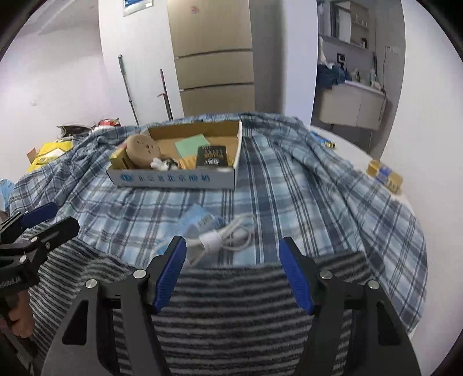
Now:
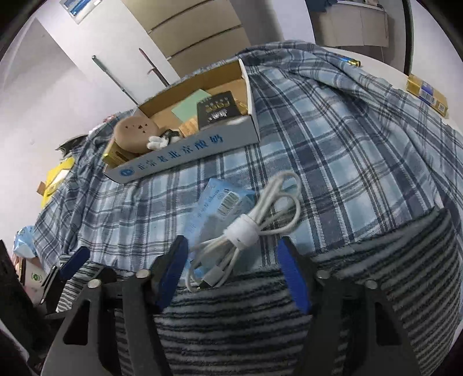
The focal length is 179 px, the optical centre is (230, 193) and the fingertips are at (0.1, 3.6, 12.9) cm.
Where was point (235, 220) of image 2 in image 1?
[208, 233]
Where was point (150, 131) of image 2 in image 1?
[154, 153]
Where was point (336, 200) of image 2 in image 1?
[278, 238]
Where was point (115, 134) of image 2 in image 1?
[128, 144]
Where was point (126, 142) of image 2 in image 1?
[134, 154]
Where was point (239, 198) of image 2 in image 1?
[213, 220]
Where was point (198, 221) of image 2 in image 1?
[181, 227]
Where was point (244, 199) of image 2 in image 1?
[215, 222]
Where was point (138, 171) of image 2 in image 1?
[137, 180]
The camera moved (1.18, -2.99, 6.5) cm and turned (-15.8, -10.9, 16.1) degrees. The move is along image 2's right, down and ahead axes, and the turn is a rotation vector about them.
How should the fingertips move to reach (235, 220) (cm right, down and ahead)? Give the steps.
Same point in image 1: (208, 233)
Lens distortion: small
Without the rotation = (208, 233) rotated by (15.8, 10.9, -16.1) degrees = (247, 183)
Parallax in y = 183 - 220 = -37 px
Pixels from centre = 183 - 193 = -10 px
Depth = (focal length * move down - pixels from centre * move ahead) / parallax = (179 * (-2.99) - (-10) * 6.5) / (-37) = (-535.21 - (-65)) / (-37) = -470.21 / (-37) = 12.7 cm
Right of the camera = (x - centre x) * depth / focal length = (235 - 230) * 12.7 / 179 = 0.4 cm
Down from the camera = (y - centre y) * depth / focal length = (220 - 193) * 12.7 / 179 = 1.9 cm
From the fingertips = (right, down, depth) - fingertips = (0.4, 1.9, 12.7) - (0.1, 3.6, 12.9) = (0.3, -1.7, -0.2) cm
Between the fingers? maybe
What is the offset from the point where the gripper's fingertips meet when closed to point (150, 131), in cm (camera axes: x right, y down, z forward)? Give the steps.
Same point in image 1: (154, 153)
Lens distortion: noticeable, but triangulation still works here
Without the rotation = (154, 153) rotated by (15.8, 10.9, -16.1) degrees = (172, 121)
Parallax in x = 172 - 150 = 22 px
Pixels from centre = 172 - 230 = -58 px
Depth = (focal length * move right - pixels from centre * move ahead) / parallax = (179 * 1.18 - (-58) * 6.5) / 22 = (211.22 - (-377)) / 22 = 588.22 / 22 = 26.7 cm
Right of the camera ≈ -13.6 cm
Down from the camera ≈ -10.5 cm
From the fingertips = (right, down, depth) - fingertips = (-13.6, -10.5, 26.7) - (0.1, 3.6, 12.9) = (-13.7, -14.1, 13.8) cm
Between the fingers? no
